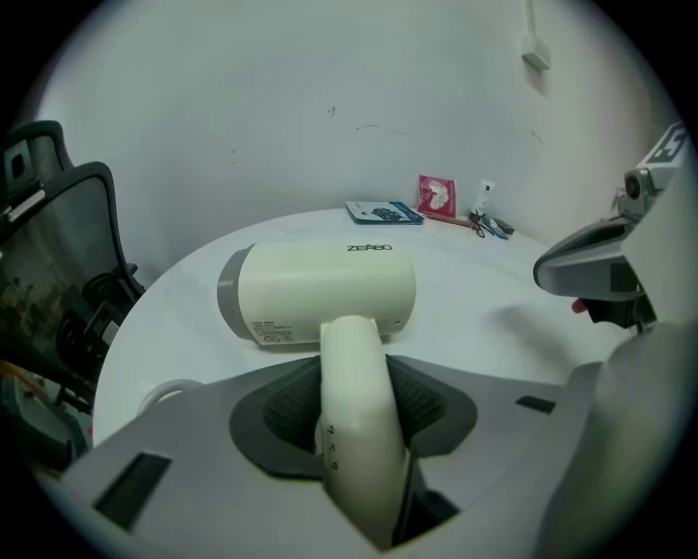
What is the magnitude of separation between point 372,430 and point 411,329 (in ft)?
0.316

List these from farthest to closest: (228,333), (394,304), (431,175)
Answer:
1. (431,175)
2. (228,333)
3. (394,304)

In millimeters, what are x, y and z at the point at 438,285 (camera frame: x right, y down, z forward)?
(107, 10, 184)

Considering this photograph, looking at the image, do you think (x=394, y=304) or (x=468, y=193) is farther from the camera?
(x=468, y=193)

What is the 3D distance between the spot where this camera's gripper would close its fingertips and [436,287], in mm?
125

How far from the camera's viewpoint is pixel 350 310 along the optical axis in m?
0.094

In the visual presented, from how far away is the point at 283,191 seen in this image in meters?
0.363

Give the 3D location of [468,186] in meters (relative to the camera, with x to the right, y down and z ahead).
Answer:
(0.319, -0.247, 0.355)

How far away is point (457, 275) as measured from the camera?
201 millimetres

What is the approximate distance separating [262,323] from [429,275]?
0.189 meters

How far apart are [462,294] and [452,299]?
22mm

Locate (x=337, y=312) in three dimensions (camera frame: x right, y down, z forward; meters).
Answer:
(-0.007, 0.020, 0.093)

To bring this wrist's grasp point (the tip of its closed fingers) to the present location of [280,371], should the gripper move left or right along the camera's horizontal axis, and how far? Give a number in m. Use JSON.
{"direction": "left", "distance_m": 0.041}

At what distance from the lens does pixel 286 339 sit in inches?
3.99

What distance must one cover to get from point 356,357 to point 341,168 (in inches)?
15.37

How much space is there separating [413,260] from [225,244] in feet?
0.985

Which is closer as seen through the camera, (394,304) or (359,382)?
(359,382)

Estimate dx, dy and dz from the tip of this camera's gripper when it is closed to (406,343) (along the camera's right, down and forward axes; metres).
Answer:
(0.039, 0.002, 0.020)

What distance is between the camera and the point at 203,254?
0.211 meters

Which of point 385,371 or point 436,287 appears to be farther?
point 436,287

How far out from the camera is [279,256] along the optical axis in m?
0.093

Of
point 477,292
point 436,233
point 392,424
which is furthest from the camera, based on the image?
point 436,233

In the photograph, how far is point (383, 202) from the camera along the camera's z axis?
0.380 m

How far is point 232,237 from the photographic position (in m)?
0.251

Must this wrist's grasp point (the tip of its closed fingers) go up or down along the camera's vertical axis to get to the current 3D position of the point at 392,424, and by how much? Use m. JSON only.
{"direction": "down", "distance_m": 0.017}

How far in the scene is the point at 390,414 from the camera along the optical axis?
0.215ft

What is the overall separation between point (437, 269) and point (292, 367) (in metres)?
0.207
